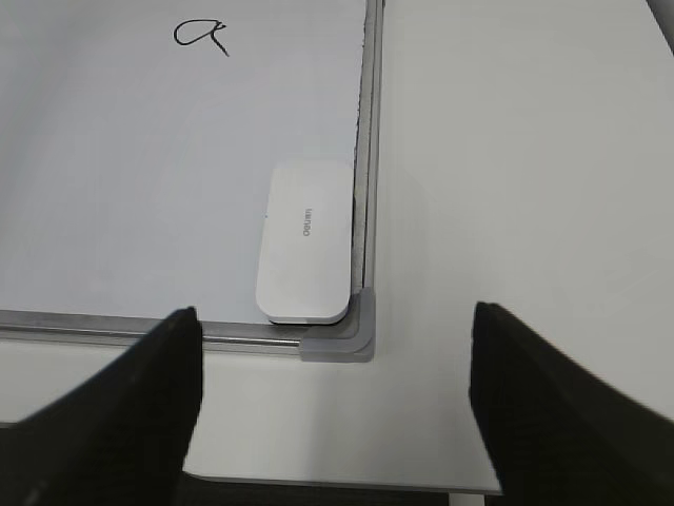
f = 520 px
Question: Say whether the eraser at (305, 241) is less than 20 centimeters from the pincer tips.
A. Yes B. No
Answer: B.

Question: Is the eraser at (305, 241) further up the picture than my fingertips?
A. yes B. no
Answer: A.

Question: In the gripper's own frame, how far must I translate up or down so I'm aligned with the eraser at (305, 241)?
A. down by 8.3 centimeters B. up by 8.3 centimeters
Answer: A.

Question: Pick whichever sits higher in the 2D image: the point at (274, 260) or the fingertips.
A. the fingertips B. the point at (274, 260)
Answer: B.

